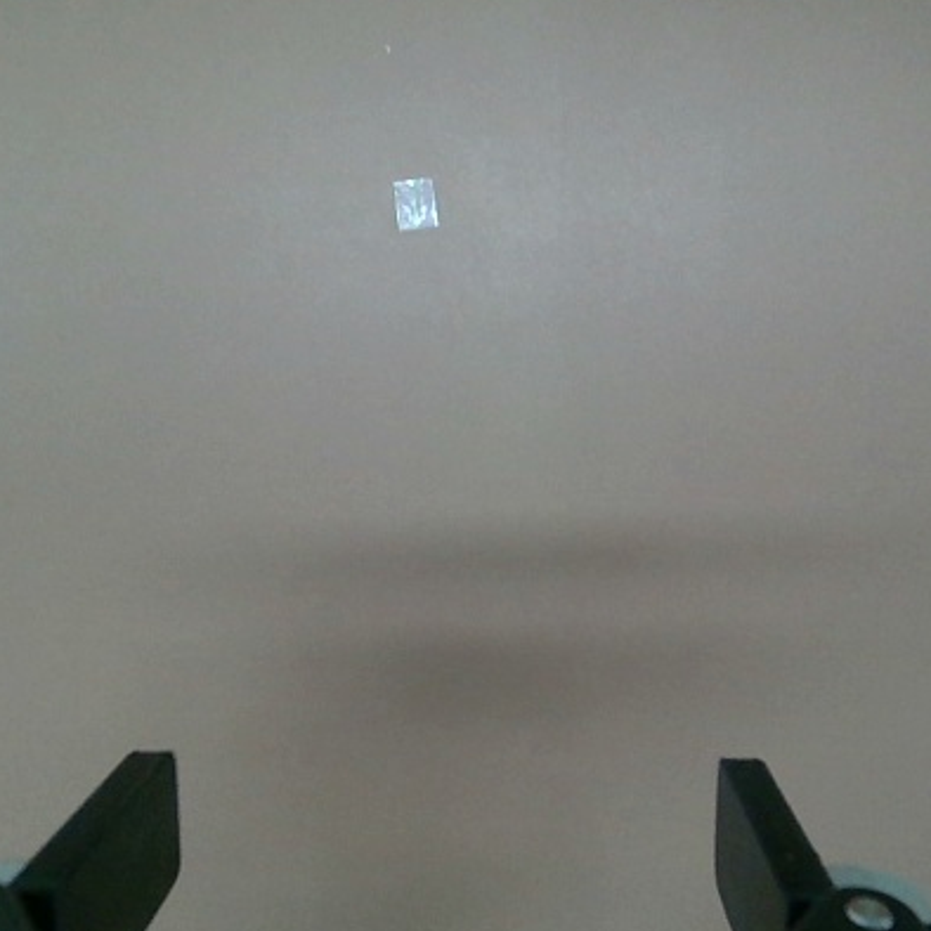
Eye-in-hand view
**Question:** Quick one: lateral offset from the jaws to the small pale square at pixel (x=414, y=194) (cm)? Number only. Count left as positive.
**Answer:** 4.7

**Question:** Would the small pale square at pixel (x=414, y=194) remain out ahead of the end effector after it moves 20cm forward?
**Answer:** Yes

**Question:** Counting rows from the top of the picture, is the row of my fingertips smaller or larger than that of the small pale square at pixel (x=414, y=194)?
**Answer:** Larger

